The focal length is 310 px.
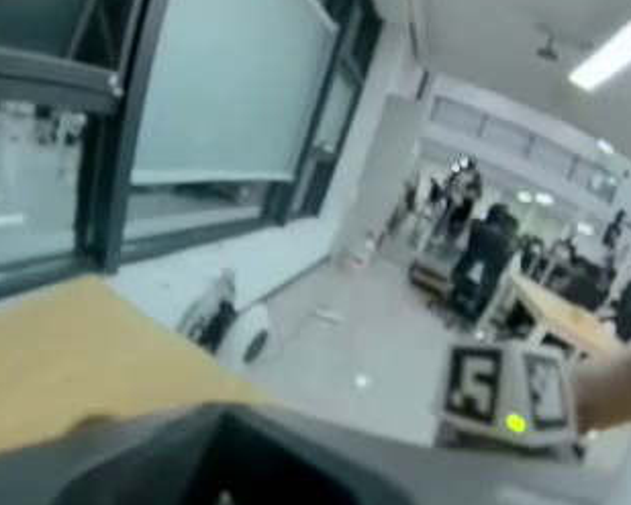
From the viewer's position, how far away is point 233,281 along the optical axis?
4.483ft

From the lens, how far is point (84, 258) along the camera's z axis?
0.972m

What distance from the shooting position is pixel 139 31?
2.387ft

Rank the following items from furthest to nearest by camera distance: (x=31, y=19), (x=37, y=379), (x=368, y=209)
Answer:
(x=368, y=209) > (x=31, y=19) > (x=37, y=379)

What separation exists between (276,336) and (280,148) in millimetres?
1222

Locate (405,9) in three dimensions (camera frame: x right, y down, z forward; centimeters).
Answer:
(91.8, -211.1, 239.9)

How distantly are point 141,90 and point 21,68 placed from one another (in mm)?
395

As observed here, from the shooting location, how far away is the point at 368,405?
147.2 cm

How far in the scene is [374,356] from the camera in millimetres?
1893

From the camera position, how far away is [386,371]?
180.7 centimetres

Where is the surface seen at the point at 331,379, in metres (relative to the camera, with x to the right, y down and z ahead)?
(0.102, 0.641, 1.543)

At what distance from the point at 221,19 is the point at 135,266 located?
1.161m

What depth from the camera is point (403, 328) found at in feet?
7.859

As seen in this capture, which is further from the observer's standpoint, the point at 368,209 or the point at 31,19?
the point at 368,209

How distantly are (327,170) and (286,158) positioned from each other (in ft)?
2.727

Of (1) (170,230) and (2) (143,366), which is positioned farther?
(1) (170,230)

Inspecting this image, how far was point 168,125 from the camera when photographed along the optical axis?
1102 millimetres

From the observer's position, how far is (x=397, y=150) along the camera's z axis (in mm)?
2854

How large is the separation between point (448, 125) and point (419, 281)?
385.7 cm

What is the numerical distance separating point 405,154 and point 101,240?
8.654 ft

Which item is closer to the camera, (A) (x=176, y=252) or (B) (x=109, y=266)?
(B) (x=109, y=266)

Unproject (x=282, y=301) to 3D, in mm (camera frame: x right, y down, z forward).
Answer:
(-210, 328, 2048)

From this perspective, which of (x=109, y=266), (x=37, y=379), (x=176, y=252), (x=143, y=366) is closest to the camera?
(x=37, y=379)
